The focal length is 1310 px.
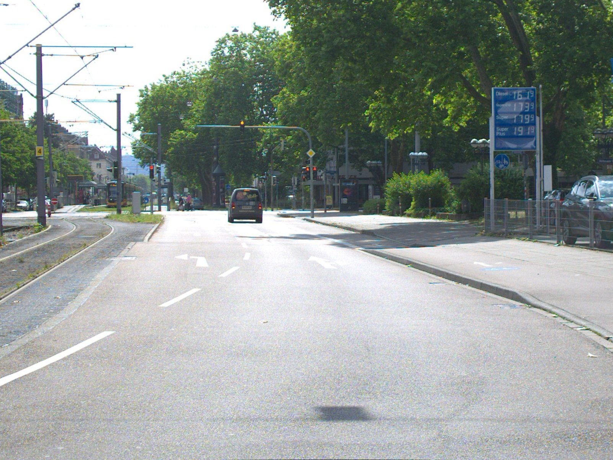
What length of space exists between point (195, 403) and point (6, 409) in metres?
1.34

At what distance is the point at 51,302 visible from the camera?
17.7 metres

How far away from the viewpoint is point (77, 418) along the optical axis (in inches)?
355

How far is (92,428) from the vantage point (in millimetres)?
8594

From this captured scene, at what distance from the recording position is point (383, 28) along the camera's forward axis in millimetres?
53962

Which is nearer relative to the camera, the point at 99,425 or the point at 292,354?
the point at 99,425

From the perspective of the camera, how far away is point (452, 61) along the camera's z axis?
5008 cm

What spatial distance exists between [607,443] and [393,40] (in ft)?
148

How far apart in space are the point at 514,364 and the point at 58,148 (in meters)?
44.0

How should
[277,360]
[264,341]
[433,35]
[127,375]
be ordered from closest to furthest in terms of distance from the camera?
[127,375], [277,360], [264,341], [433,35]

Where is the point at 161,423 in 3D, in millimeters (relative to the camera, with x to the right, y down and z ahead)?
(-969, 1282, 8803)

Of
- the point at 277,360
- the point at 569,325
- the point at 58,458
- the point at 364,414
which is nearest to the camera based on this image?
the point at 58,458

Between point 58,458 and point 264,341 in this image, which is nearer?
point 58,458

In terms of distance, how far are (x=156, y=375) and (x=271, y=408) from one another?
1.87 m

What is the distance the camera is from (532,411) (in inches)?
368

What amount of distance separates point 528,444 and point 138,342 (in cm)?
590

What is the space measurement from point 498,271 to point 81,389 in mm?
13890

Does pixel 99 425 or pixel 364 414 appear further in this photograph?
pixel 364 414

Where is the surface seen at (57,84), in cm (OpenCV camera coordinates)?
(-1020, -592, 5393)

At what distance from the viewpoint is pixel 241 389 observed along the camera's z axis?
10297mm

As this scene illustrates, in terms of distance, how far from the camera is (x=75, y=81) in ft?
178

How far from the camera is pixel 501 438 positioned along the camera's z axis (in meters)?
8.24

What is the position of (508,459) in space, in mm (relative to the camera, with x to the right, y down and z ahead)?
(1191, 1343, 7735)
